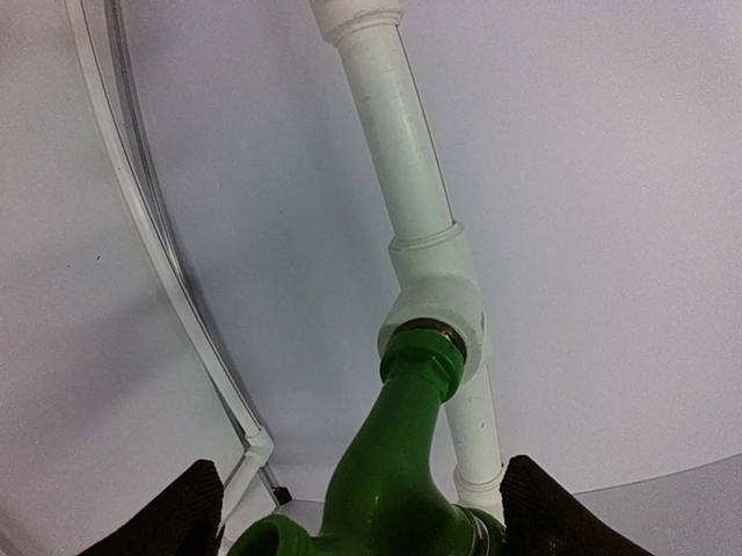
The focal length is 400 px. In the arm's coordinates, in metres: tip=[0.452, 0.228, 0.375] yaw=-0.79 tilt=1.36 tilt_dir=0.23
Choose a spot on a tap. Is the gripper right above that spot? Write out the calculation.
Tap: at (388, 465)
Spot straight below the gripper: (371, 479)
Offset right in the picture: about -0.006 m (measured parallel to the ground, though from here the point appears right of the landing spot)
Offset up in the picture: about 0.004 m
Picture right, in the arm's axes = (cos(yaw), sin(yaw)) = (cos(-0.79), sin(-0.79)) = (0.704, -0.710)
Picture up, in the arm's axes = (-sin(yaw), cos(yaw)) = (0.710, 0.704)
Move = offset right * picture right + offset up * picture up = -0.006 * (0.704, -0.710) + 0.004 * (0.710, 0.704) = (-0.001, 0.007) m
Goal = tip + move = (0.452, 0.228) + (-0.001, 0.007) = (0.451, 0.235) m
Length of the move = sqrt((-0.001)^2 + 0.007^2) = 0.007 m
Lined up (within 0.02 m)? 0.007 < 0.02, so yes
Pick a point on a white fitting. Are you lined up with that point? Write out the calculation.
White fitting: at (439, 295)
Spot straight below the gripper: (371, 479)
Offset right in the picture: about 0.031 m
Offset up in the picture: about 0.065 m
Picture right, in the arm's axes = (cos(yaw), sin(yaw)) = (cos(-0.79), sin(-0.79)) = (0.704, -0.710)
Picture up, in the arm's axes = (-sin(yaw), cos(yaw)) = (0.710, 0.704)
Move = offset right * picture right + offset up * picture up = 0.031 * (0.704, -0.710) + 0.065 * (0.710, 0.704) = (0.068, 0.024) m
Goal = tip + move = (0.452, 0.228) + (0.068, 0.024) = (0.520, 0.252) m
Length of the move = sqrt(0.068^2 + 0.024^2) = 0.072 m
Lined up (within 0.02 m)? 0.072 >= 0.02, so no
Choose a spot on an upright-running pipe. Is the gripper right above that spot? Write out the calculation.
Upright-running pipe: at (394, 129)
Spot straight below the gripper: (371, 479)
Offset right in the picture: about -0.008 m (measured parallel to the ground, though from here the point appears right of the landing spot)
Offset up in the picture: about 0.116 m
Picture right, in the arm's axes = (cos(yaw), sin(yaw)) = (cos(-0.79), sin(-0.79)) = (0.704, -0.710)
Picture up, in the arm's axes = (-sin(yaw), cos(yaw)) = (0.710, 0.704)
Move = offset right * picture right + offset up * picture up = -0.008 * (0.704, -0.710) + 0.116 * (0.710, 0.704) = (0.077, 0.087) m
Goal = tip + move = (0.452, 0.228) + (0.077, 0.087) = (0.529, 0.315) m
Length of the move = sqrt(0.077^2 + 0.087^2) = 0.116 m
Lined up (within 0.02 m)? 0.116 >= 0.02, so no
